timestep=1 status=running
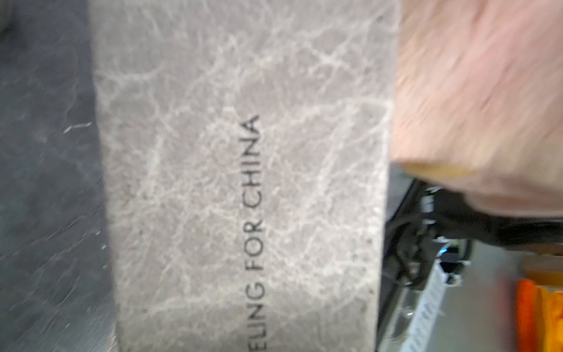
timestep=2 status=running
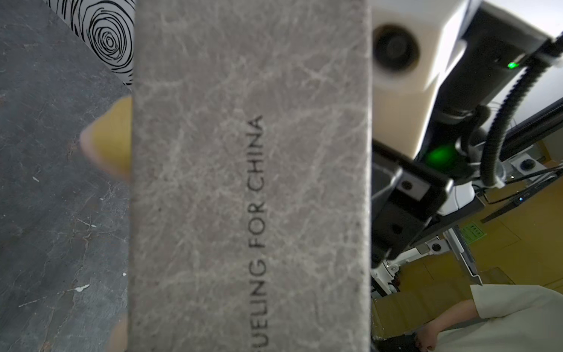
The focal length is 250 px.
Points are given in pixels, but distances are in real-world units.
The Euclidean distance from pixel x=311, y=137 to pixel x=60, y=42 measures 66.3 cm.
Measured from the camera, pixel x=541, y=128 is 63.4 cm away.
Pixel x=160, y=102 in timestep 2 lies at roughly 6.4 cm from the camera.
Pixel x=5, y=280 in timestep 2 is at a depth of 21.9 cm.
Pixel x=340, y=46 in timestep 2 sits 7.2 cm from the camera.
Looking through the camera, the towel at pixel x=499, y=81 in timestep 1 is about 9.5 cm away.
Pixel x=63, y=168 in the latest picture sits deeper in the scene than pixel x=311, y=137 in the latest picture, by 26.5 cm.
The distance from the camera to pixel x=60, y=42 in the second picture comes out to 48.0 cm.
